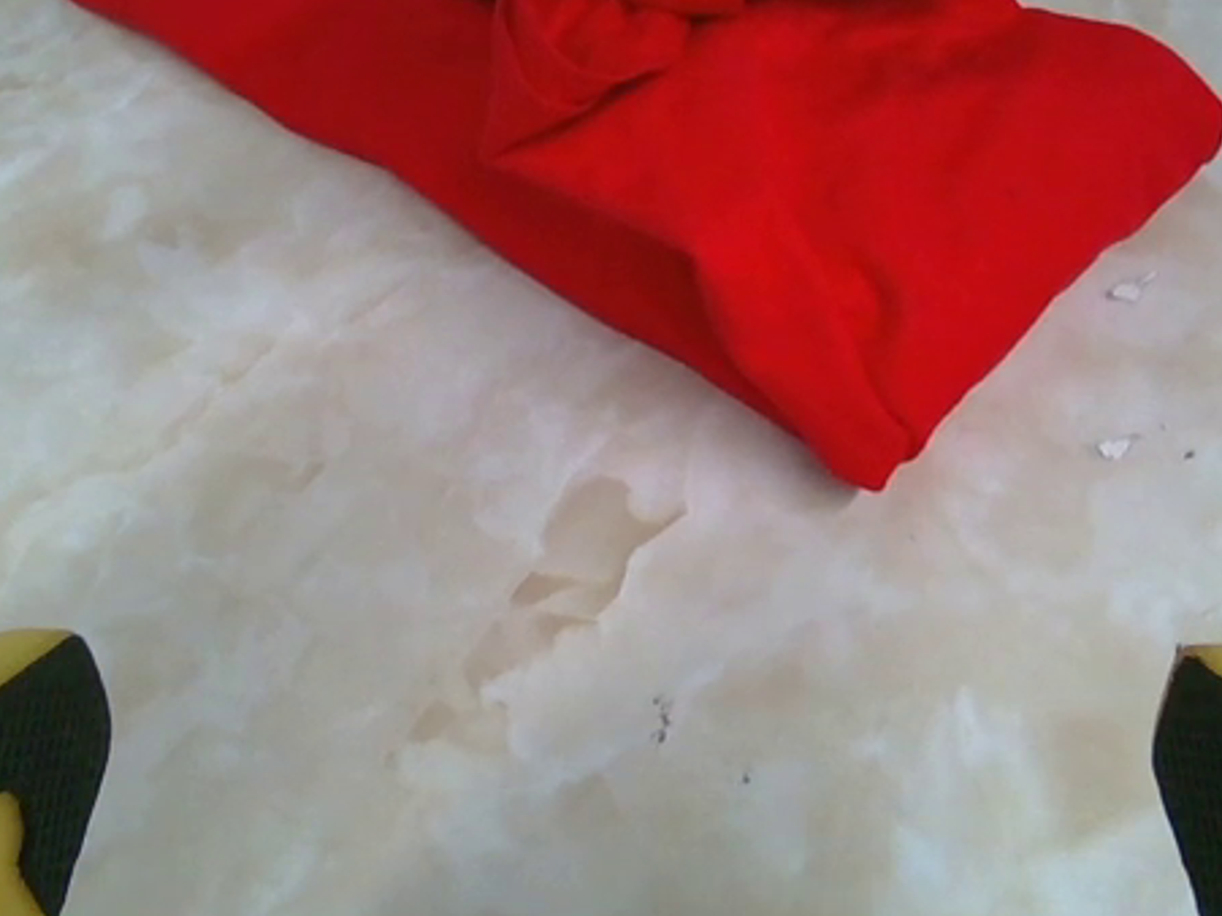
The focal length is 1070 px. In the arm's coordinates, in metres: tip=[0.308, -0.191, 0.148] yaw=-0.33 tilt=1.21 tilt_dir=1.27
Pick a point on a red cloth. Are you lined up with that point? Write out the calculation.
Red cloth: at (819, 174)
Where the gripper would land if lowered vertically: below the image
Error right in the image ≈ 0.041 m
Error up in the image ≈ 0.173 m
Image right, in the arm's axes = (cos(yaw), sin(yaw)) = (cos(-0.33), sin(-0.33)) = (0.946, -0.324)
Image up, in the arm's axes = (-sin(yaw), cos(yaw)) = (0.324, 0.946)
Move = error right × image right + error up × image up = 0.041 × (0.946, -0.324) + 0.173 × (0.324, 0.946) = (0.095, 0.150) m
Target = tip + move = (0.308, -0.191) + (0.095, 0.150) = (0.403, -0.041) m
Distance to move = √(0.095² + 0.150²) = 0.178 m
Lined up (within 0.02 m)? 0.178 ≥ 0.02, so no
